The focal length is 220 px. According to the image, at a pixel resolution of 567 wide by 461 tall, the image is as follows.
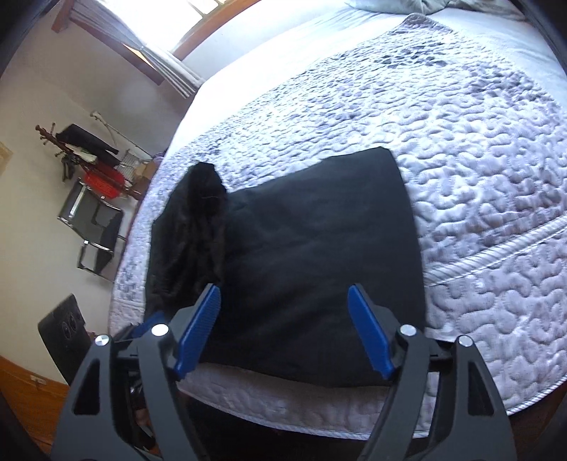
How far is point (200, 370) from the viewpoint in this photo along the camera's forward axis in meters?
0.25

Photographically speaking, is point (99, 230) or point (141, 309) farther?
point (99, 230)

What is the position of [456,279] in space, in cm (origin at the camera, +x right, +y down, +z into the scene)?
(15.3, 4.1, 14.7)

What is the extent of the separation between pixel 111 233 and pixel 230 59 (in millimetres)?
1863

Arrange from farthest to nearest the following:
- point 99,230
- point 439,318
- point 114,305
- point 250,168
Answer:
1. point 99,230
2. point 114,305
3. point 250,168
4. point 439,318

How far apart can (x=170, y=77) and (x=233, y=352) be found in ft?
7.19

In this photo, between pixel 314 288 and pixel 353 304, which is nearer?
pixel 353 304

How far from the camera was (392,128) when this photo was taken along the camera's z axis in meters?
0.24

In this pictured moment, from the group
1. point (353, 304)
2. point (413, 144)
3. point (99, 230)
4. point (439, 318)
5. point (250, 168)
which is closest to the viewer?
point (353, 304)

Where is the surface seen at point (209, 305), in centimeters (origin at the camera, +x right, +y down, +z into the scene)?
(-3.8, 3.7, 10.2)

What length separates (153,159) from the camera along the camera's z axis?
217.0cm

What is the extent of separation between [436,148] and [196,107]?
1.24 metres

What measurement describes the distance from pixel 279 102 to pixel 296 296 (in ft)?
1.59

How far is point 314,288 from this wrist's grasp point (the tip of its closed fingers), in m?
0.04

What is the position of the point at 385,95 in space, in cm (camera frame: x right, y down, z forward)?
(16.1, -22.0, 27.2)

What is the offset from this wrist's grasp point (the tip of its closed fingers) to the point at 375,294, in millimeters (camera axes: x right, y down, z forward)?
(67, 10, 20)

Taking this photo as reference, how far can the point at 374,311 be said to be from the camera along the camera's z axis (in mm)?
84

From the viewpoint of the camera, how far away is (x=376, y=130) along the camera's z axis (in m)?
0.25

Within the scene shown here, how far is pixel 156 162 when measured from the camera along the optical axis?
7.159 ft

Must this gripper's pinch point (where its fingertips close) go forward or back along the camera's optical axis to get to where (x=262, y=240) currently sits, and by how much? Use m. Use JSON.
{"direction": "forward", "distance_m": 0.085}

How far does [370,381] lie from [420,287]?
83 millimetres

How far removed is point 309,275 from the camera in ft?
0.57

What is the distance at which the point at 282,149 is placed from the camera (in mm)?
358

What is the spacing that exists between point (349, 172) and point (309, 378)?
0.609ft

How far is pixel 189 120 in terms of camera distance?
3.154 ft

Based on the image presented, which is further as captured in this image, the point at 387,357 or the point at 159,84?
the point at 159,84

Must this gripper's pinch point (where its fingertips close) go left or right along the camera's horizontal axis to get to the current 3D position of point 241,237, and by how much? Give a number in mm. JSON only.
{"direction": "left", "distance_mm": 47}
